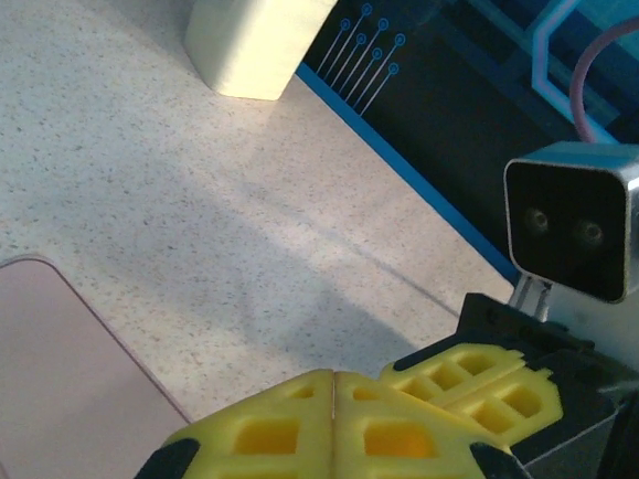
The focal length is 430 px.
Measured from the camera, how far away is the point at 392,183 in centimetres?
62.9

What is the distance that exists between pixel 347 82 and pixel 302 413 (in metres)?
0.720

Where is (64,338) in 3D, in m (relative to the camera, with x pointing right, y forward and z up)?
(-0.124, 0.209, -0.048)

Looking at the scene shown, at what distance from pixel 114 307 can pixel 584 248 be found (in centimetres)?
30.4

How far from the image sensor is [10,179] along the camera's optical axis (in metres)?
0.339

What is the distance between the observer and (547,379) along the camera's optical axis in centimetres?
12.0

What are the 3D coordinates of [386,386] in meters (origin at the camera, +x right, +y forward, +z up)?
(0.013, 0.081, -0.028)

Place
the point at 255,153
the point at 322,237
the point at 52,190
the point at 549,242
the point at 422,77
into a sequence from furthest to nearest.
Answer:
the point at 422,77, the point at 255,153, the point at 322,237, the point at 52,190, the point at 549,242

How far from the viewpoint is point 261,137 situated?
53.9 cm

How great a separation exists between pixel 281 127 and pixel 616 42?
0.423 meters

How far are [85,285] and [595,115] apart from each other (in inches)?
23.96

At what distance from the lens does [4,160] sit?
34.7cm

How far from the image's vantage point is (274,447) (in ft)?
0.239

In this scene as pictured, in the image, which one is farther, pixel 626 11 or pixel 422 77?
pixel 422 77

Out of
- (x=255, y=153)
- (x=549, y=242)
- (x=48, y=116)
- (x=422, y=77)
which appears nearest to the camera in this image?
(x=549, y=242)

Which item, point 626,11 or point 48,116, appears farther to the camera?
point 626,11

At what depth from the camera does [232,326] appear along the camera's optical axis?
1.169ft

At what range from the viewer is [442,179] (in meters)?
0.696

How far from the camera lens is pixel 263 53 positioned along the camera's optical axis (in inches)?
20.69

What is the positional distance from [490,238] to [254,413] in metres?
0.679

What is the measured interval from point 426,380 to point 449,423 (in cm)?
6.2

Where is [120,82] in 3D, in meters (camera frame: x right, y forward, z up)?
(-0.219, 0.474, 0.174)

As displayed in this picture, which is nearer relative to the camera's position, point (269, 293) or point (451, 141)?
point (269, 293)
